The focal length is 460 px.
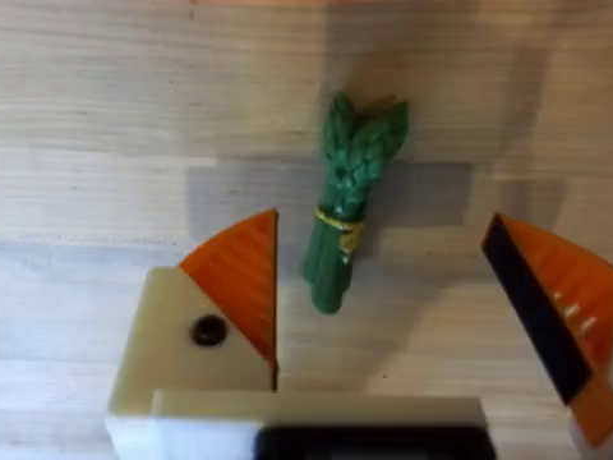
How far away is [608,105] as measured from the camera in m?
0.22

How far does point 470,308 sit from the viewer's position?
257 millimetres

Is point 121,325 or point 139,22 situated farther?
point 121,325

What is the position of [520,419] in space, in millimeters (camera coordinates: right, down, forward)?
(129, 115, 292)

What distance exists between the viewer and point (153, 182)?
0.708ft

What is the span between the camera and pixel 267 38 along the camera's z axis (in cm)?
19.7

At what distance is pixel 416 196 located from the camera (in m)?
0.23

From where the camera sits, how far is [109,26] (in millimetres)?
189

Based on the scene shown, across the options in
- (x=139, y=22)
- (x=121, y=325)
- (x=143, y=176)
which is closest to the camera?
(x=139, y=22)

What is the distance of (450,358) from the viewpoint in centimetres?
27.0

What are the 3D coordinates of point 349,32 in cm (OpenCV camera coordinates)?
(1.8, -8.3, 19.8)

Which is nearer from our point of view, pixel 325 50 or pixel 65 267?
pixel 325 50

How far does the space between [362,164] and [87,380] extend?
0.662 ft

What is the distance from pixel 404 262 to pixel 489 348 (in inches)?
3.00

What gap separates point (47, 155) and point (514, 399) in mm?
288

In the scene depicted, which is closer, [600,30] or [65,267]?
[600,30]

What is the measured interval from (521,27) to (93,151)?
0.19 meters

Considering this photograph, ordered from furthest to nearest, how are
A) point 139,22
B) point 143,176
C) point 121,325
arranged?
point 121,325
point 143,176
point 139,22

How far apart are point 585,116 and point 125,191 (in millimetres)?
213

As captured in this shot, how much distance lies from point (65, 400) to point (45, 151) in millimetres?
153

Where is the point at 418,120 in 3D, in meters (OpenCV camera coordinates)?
(0.050, -0.049, 0.215)

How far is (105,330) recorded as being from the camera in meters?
0.25

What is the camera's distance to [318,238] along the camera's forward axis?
0.694ft
